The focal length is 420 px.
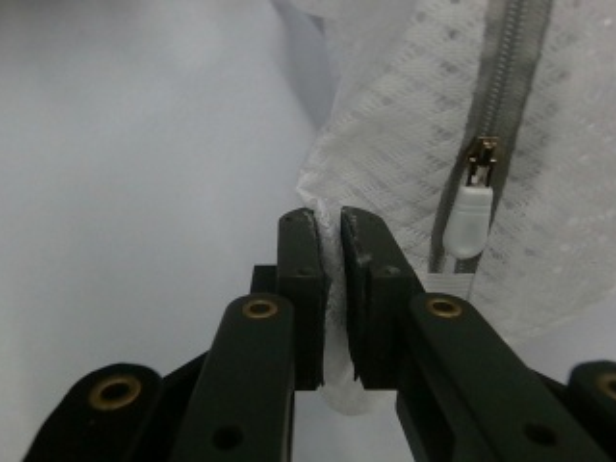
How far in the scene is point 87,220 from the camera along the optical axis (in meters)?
0.183

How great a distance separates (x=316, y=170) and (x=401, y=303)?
0.189 feet

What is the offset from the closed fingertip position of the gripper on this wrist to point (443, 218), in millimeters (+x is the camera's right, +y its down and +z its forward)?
(29, -10, 1)

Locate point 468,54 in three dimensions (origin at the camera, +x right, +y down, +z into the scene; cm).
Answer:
(3.5, -3.8, 9.1)

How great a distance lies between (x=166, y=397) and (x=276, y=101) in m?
0.171

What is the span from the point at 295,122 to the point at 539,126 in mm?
123

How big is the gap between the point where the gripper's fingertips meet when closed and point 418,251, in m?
0.026

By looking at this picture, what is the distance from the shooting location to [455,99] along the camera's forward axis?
9.5 cm

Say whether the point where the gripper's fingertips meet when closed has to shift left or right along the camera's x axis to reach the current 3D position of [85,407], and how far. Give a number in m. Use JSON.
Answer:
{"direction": "left", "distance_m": 0.037}

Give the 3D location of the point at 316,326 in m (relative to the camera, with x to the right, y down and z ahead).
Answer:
(0.002, 0.018, 0.079)

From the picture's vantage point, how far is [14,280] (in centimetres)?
17.5

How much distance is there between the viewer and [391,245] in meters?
0.087

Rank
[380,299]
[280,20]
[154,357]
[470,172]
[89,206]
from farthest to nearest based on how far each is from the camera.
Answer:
[280,20]
[89,206]
[154,357]
[470,172]
[380,299]

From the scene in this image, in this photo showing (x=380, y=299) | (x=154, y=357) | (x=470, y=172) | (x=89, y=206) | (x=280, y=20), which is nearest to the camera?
(x=380, y=299)

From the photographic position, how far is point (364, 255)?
3.30 inches

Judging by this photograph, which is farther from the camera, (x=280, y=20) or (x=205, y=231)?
(x=280, y=20)

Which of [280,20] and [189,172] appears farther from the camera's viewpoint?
[280,20]

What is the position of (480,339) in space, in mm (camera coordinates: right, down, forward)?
(26, 17, 64)

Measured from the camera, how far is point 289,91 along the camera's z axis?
20.9cm

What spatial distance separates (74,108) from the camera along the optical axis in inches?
8.36

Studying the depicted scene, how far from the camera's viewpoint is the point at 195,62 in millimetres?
221

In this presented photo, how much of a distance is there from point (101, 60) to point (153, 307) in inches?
5.80

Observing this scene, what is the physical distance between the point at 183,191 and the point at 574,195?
0.147 meters

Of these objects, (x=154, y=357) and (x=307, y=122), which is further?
(x=307, y=122)

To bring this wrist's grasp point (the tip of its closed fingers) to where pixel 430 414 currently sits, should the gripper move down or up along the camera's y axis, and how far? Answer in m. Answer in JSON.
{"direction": "down", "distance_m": 0.023}

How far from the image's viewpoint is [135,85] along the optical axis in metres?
0.216
